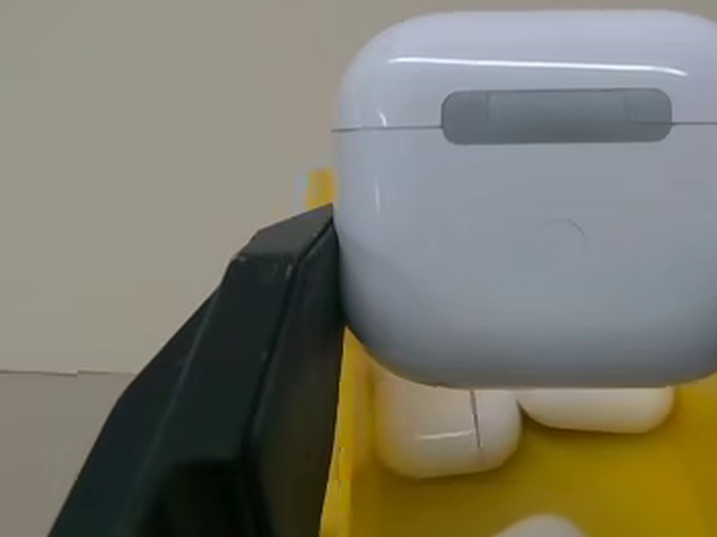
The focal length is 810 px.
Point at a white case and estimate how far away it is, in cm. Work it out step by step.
Position in the image: (550, 197)
Opposite edges: (554, 11), (554, 386)
Size in pixels = 386 - 11 = 375 px
Actual size ≈ 4.2 cm
Distance = focal length × actual size / size in pixels = 810 × 4.2 / 375 = 9.1 cm
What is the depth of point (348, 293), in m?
0.091
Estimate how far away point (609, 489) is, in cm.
22.2
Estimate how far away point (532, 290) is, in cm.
8.6
